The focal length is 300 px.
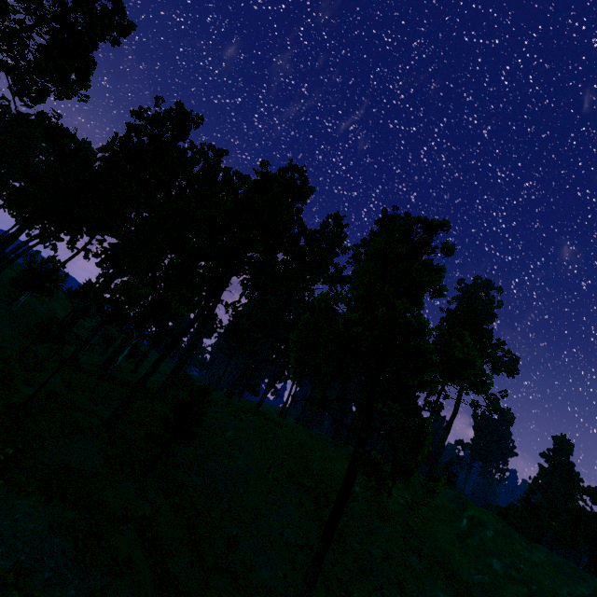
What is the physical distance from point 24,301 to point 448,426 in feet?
286

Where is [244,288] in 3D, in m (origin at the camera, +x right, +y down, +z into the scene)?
(-7.27, -1.33, 40.47)

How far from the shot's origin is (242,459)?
2570 cm

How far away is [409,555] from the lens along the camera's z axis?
80.5 feet

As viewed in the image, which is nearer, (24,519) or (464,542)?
(24,519)

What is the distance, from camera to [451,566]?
89.2 ft

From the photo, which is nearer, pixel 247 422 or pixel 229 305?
pixel 229 305

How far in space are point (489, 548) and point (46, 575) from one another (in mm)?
37492

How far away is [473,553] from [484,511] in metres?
6.85

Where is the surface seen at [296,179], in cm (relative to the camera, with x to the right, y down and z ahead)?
(-34, -1713, 4300)

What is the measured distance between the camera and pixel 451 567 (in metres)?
27.1

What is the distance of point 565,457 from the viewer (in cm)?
6956

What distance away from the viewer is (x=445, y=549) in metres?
28.9

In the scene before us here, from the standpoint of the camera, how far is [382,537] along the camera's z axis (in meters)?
25.2

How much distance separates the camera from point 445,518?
3306 centimetres

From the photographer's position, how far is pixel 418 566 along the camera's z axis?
77.6 ft

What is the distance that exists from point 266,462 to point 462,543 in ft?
72.3

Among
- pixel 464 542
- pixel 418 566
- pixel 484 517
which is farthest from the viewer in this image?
pixel 484 517

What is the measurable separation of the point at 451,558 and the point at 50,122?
5410cm

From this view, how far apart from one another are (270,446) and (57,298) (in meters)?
67.3

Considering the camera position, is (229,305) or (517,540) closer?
(229,305)

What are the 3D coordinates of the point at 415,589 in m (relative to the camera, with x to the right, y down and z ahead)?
(8.49, 21.08, 21.66)

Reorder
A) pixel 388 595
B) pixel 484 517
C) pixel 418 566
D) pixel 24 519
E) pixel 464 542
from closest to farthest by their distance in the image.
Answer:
pixel 24 519 < pixel 388 595 < pixel 418 566 < pixel 464 542 < pixel 484 517
